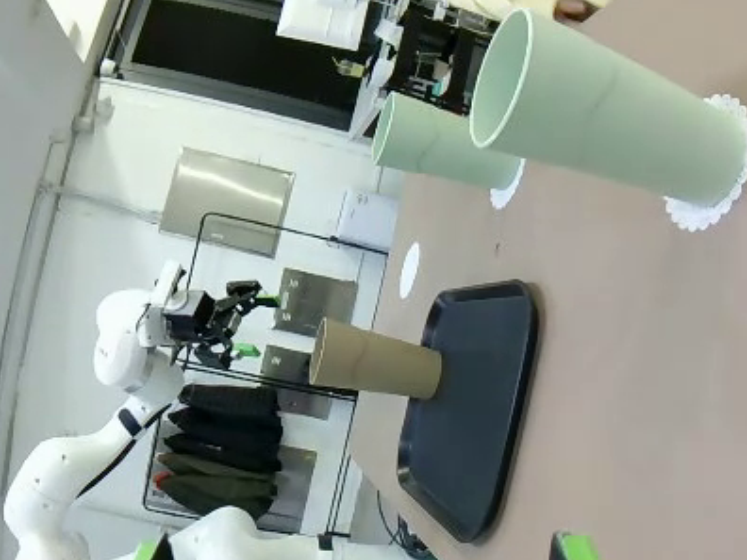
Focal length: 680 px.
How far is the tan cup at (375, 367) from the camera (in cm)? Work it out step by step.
Actual size ≈ 7.1 cm
Edges: (369, 391), (384, 337)
Apparent size = √((384 - 369)² + (391 - 337)²) = 56 px
Distance = focal length · actual size / apparent size = 680 · 7.1 / 56 = 86.2 cm
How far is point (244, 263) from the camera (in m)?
4.485
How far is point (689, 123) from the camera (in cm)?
34.7
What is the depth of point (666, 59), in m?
0.460
